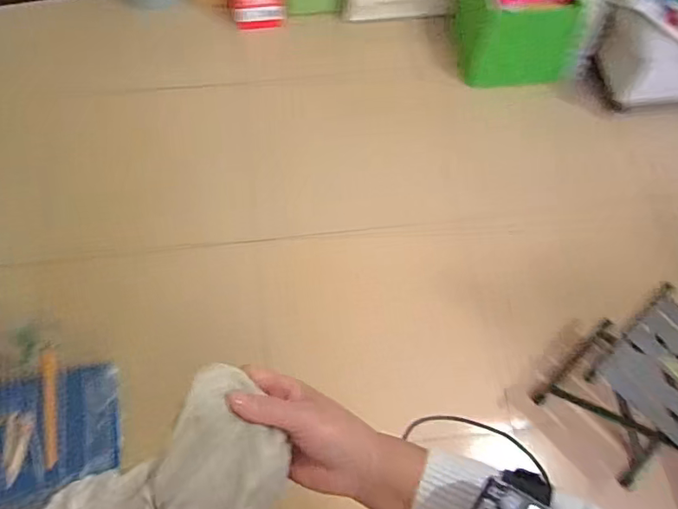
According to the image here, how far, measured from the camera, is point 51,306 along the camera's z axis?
4.774 feet

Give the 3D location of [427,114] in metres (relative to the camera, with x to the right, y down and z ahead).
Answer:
(0.294, -0.468, 1.820)

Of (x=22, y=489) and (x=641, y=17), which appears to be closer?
(x=22, y=489)

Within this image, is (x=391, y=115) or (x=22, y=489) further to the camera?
(x=391, y=115)

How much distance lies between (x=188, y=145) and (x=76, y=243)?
1.602ft

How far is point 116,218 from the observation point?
1742 millimetres

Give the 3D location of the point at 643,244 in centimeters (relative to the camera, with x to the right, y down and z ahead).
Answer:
(105.4, -3.1, 190.4)

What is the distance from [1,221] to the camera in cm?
161.8

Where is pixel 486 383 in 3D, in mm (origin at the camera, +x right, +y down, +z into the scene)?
(395, 350, 1456)

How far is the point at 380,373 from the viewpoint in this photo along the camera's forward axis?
1.513m

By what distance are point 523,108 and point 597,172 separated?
1.130ft

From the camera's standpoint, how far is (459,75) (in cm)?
176.3

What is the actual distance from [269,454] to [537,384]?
1123mm

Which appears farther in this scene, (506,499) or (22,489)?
(22,489)

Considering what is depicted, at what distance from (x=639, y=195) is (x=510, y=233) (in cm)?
65.2

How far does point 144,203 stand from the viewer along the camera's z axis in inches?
69.28

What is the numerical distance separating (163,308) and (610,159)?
5.023 ft

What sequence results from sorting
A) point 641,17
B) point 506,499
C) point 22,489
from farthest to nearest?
point 641,17, point 22,489, point 506,499

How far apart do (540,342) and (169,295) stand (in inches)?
40.92

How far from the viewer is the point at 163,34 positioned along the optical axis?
1.962 metres

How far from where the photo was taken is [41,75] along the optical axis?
1.915 metres

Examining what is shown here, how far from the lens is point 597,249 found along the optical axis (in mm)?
2021

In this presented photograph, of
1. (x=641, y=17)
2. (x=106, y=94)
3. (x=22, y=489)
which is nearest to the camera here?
(x=22, y=489)
